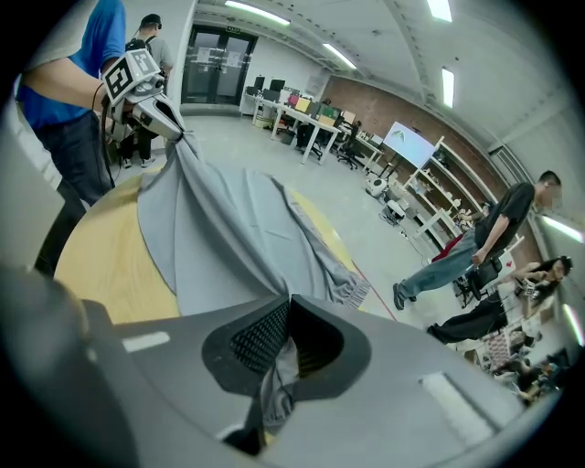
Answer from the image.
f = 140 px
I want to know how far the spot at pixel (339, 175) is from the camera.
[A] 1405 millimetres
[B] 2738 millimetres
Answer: [B] 2738 millimetres
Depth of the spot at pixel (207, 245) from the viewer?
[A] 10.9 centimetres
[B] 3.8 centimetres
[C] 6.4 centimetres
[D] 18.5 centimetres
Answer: [D] 18.5 centimetres
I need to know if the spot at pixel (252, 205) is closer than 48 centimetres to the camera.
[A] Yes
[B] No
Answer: [A] Yes
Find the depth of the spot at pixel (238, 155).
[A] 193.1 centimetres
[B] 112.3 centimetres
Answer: [A] 193.1 centimetres
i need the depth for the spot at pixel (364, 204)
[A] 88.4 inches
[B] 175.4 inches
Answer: [A] 88.4 inches
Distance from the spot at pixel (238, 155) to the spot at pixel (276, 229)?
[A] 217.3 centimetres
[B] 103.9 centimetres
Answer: [A] 217.3 centimetres
